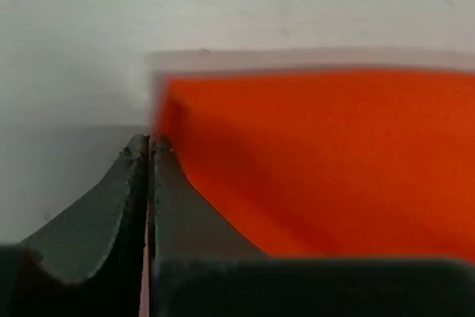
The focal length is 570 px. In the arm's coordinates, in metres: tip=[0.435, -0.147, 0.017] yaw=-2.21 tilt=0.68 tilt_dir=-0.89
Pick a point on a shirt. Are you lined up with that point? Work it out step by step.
Shirt: pixel (402, 211)
Where the gripper would land if it went straight down: (140, 169)
Offset right in the image ~ 0.078 m
Offset up in the image ~ -0.017 m
Image right, in the arm's axes = (cos(yaw), sin(yaw)) = (cos(-2.21), sin(-2.21)) = (-0.597, -0.803)
Image up, in the arm's axes = (-sin(yaw), cos(yaw)) = (0.803, -0.597)
Move = offset right * image right + offset up * image up = 0.078 * (-0.597, -0.803) + (-0.017) * (0.803, -0.597) = (-0.060, -0.052) m
New position = tip + move = (0.435, -0.147) + (-0.060, -0.052) = (0.375, -0.199) m
Length of the move = sqrt((-0.060)**2 + (-0.052)**2) = 0.079 m
Lined up (within 0.02 m)? 0.079 >= 0.02, so no
